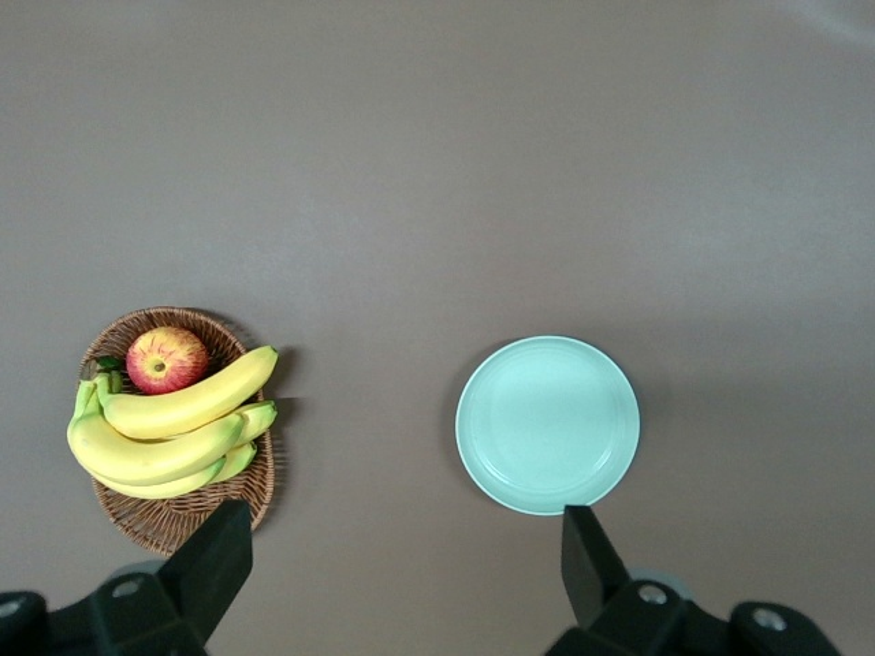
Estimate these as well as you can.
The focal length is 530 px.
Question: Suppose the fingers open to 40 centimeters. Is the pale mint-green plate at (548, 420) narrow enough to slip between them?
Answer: yep

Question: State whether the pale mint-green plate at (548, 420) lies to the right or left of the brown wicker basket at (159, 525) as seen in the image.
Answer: right

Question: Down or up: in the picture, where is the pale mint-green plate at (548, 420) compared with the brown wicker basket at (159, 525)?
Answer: up

